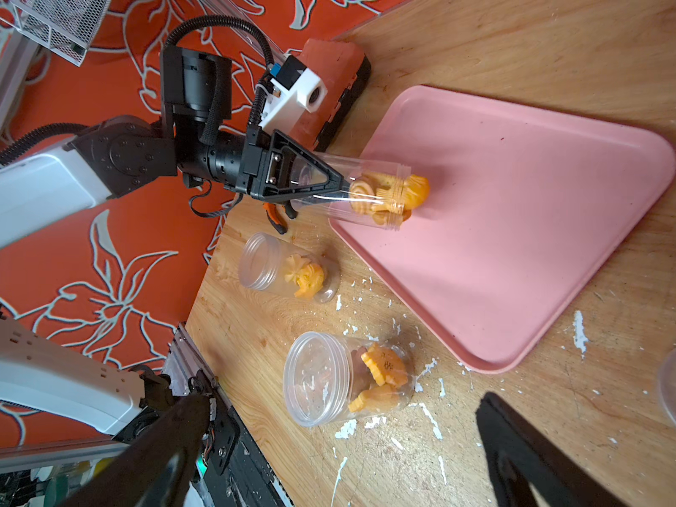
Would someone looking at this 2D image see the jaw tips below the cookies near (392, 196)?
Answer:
yes
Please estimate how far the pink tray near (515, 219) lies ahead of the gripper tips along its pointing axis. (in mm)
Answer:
189 mm
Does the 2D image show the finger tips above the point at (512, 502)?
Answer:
yes
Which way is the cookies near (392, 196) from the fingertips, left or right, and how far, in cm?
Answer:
4.9 cm to the right
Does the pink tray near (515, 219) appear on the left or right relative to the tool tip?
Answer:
right
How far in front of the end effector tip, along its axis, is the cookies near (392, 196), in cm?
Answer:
21.8 cm
